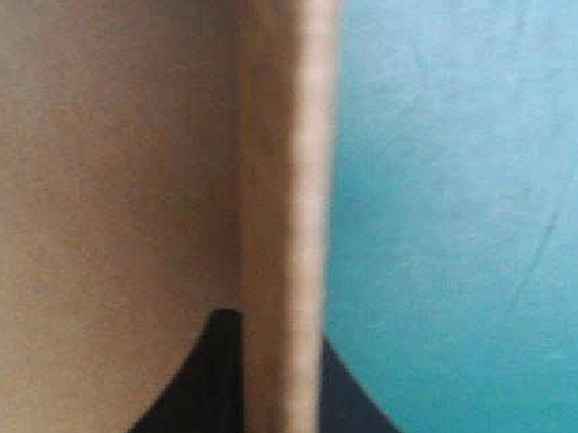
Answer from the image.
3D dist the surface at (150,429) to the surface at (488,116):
11.8cm.
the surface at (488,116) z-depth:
16.6cm.
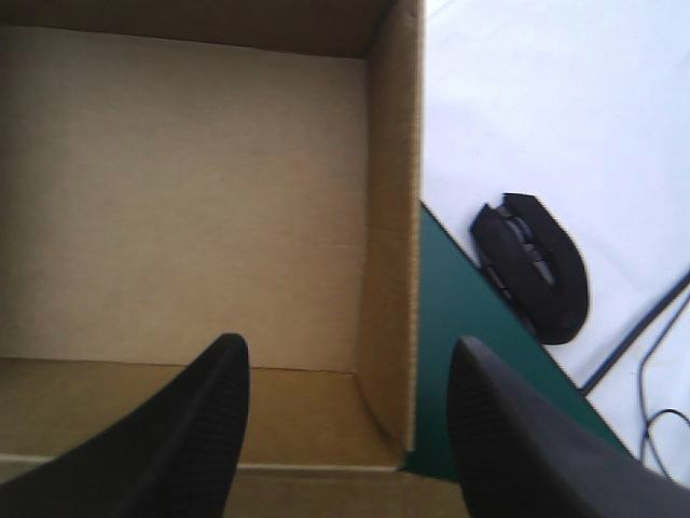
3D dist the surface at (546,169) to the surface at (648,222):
8.1cm.
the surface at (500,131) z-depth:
36.3cm.
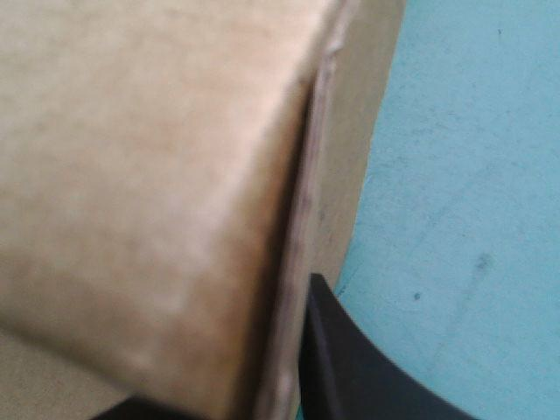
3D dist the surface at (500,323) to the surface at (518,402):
3.5cm.
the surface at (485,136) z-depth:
24.2cm.
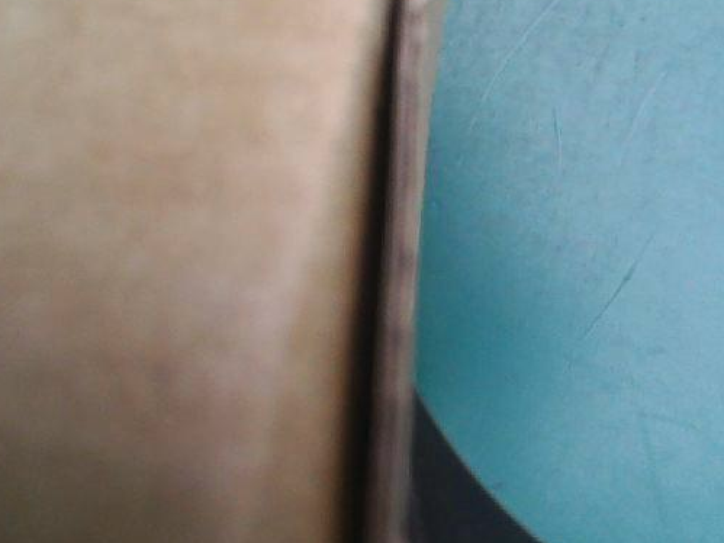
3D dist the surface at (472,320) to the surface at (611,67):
9.6cm.
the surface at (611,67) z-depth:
23.9cm.
